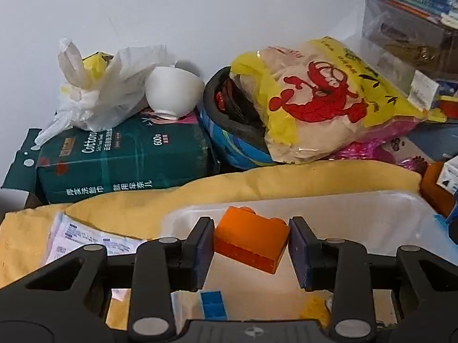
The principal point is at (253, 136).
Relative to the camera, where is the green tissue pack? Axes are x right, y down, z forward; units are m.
(-0.180, 0.013, 0.464)
